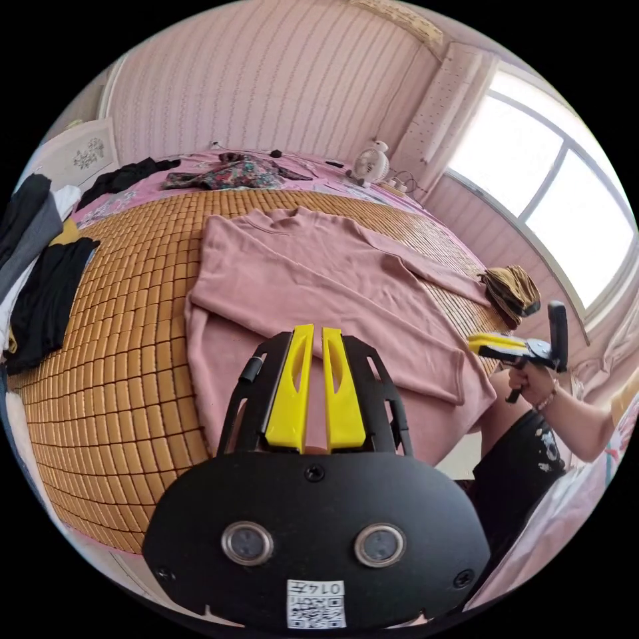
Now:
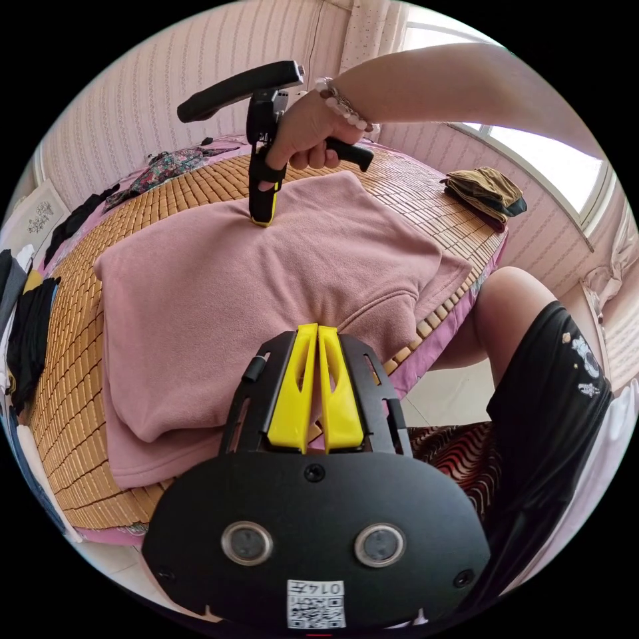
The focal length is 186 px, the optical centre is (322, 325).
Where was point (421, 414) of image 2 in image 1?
hidden
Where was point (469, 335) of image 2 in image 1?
hidden
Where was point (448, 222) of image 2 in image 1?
[478, 322]
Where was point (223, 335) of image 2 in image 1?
hidden
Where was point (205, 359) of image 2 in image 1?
hidden
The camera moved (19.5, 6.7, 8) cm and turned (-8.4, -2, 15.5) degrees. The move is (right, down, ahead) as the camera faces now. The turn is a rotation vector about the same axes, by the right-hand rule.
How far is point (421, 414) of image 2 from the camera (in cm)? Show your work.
Same point in image 1: hidden, so can't triangulate
Depth ≈ 84.8 cm
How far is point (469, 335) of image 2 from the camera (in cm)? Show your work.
Same point in image 1: hidden, so can't triangulate
Depth ≈ 38.9 cm
